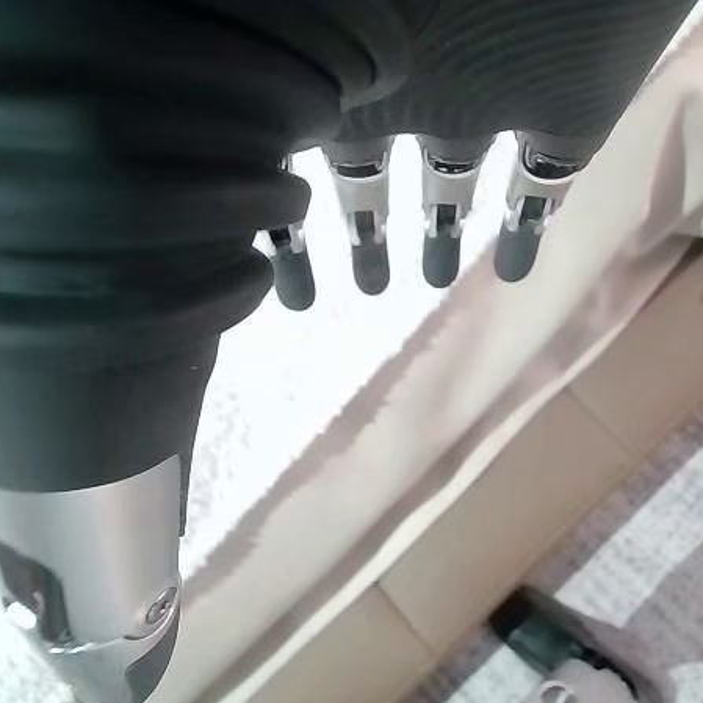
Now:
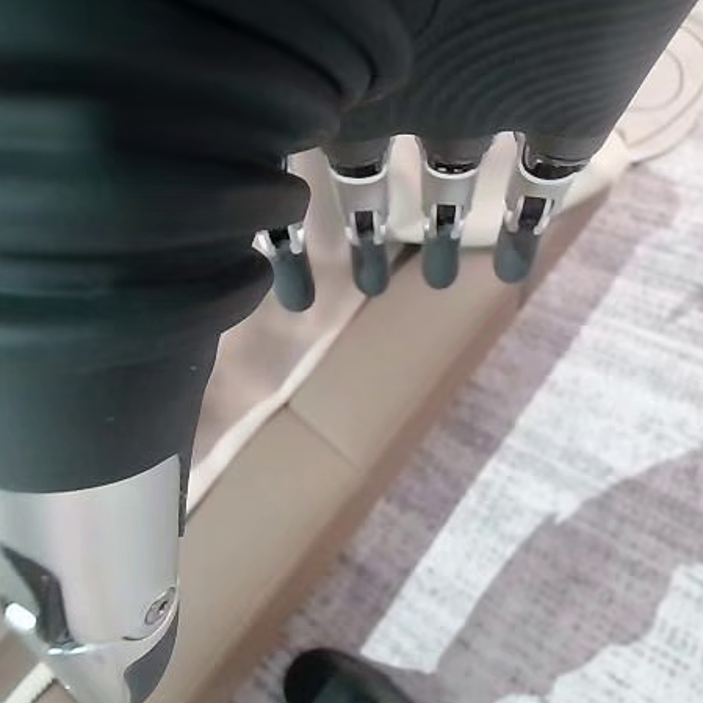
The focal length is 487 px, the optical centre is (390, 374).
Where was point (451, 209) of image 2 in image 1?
on the gripper
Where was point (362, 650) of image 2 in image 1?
[557, 594]
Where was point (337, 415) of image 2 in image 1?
[636, 411]
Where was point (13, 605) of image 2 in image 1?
on the gripper
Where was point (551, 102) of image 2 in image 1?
on the gripper
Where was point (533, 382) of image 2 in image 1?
out of view
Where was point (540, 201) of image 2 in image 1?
on the gripper
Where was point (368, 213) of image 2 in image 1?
on the gripper
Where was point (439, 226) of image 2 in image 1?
on the gripper
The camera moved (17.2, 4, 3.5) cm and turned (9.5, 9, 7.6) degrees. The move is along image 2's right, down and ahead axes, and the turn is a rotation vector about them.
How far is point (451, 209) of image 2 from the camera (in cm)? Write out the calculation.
Same point in image 1: it moves with the camera, so can't triangulate
Estimated depth ~ 14.5 cm
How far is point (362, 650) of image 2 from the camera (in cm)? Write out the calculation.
Same point in image 1: (557, 594)
Lens distortion: small
With the camera's turn undone = (557, 594) rotated by (-9.5, -9, -7.6) degrees = (520, 665)
Shift in x = 520 - 362 = 158 px
Pixels from centre = 520 - 390 = 130 px
Depth = (focal length * move right - pixels from centre * move ahead) / shift = (487 * 17.2 - 130 * 3.5) / 158 = (8376.4 - 455) / 158 = 7921.4 / 158 = 50.1 cm
